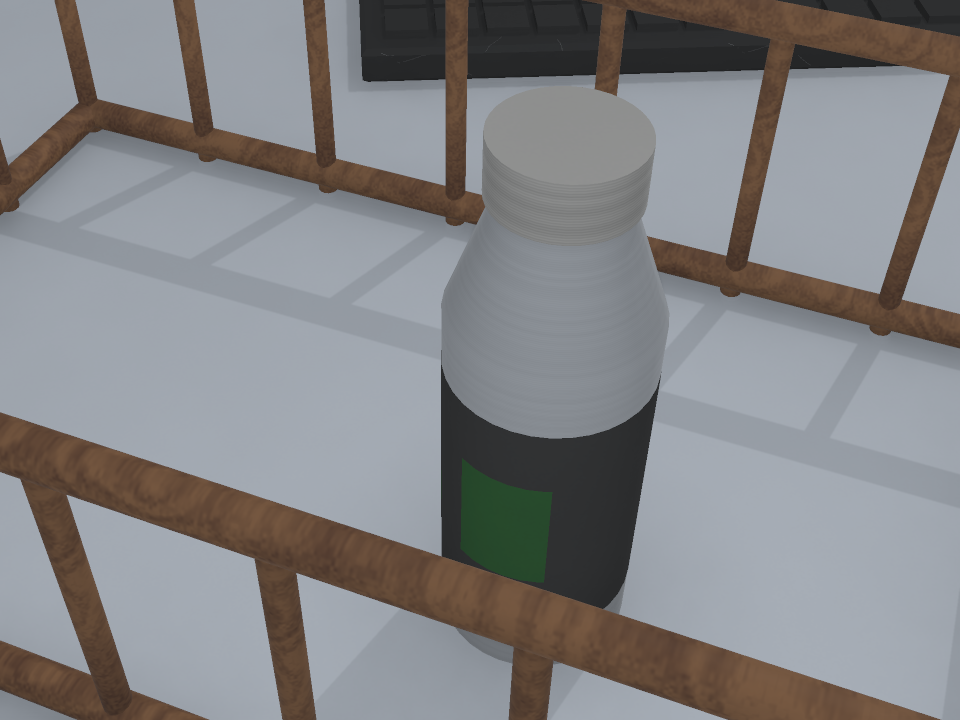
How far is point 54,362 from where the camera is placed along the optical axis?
0.366 meters

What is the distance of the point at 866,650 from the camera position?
0.990 feet

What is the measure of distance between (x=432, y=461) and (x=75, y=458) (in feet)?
0.464

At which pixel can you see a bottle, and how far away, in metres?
(553, 350), 0.228 metres

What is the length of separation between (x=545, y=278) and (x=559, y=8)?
0.288 m

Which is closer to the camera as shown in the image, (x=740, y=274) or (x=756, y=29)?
(x=756, y=29)

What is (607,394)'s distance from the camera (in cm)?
23.5

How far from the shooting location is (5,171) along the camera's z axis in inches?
15.97

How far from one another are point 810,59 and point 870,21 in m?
0.167

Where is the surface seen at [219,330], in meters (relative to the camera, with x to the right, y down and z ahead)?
(-0.078, -0.009, 0.377)

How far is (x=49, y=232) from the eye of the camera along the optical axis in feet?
1.339

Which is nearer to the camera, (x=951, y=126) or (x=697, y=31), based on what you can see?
(x=951, y=126)

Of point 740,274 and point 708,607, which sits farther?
point 740,274

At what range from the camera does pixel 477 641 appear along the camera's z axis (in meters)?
0.298

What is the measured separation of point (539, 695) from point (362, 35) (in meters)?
0.327

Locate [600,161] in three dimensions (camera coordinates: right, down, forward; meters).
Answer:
(0.020, -0.034, 0.213)

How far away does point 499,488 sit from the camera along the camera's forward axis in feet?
0.837

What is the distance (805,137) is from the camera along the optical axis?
17.92 inches
